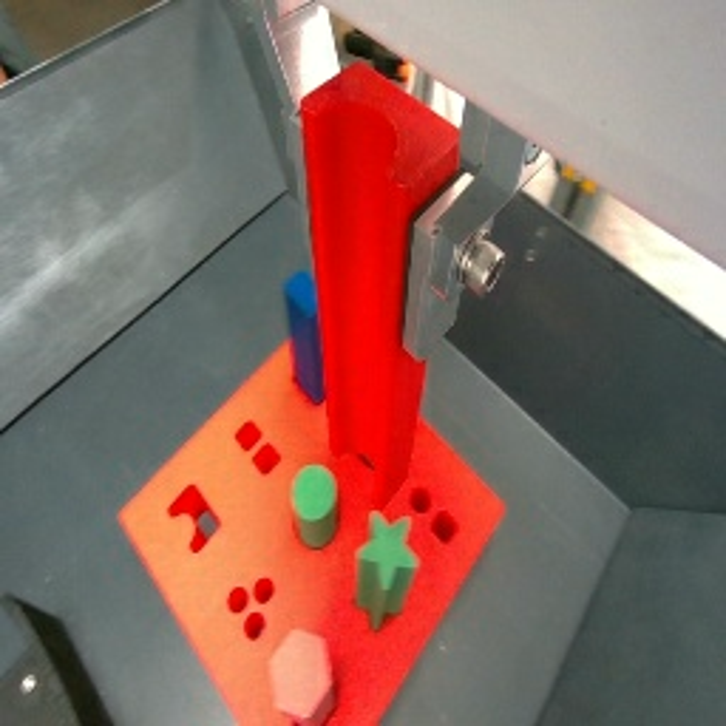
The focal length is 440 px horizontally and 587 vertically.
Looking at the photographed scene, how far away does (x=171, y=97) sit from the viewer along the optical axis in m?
0.528

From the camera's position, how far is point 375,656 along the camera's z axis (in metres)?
0.322

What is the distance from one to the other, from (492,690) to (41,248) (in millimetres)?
539

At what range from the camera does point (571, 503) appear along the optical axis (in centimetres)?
42.7

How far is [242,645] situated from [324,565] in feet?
0.241

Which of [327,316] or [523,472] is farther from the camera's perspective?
[523,472]

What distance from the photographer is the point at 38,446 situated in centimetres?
44.1

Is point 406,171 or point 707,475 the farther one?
point 707,475

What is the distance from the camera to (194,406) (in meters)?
0.464

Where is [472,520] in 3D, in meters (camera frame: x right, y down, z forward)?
(0.098, 0.098, 0.368)

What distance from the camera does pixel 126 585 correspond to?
1.271 feet

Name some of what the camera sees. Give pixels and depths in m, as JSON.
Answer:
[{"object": "green cylinder", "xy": [316, 509], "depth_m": 0.318}]

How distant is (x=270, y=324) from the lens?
0.511m

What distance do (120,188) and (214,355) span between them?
180 mm

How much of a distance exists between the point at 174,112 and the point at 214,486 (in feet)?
1.168

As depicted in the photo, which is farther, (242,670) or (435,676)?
(435,676)

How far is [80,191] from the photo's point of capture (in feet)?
1.572

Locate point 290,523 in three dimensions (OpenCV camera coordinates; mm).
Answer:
(-53, 99, 363)
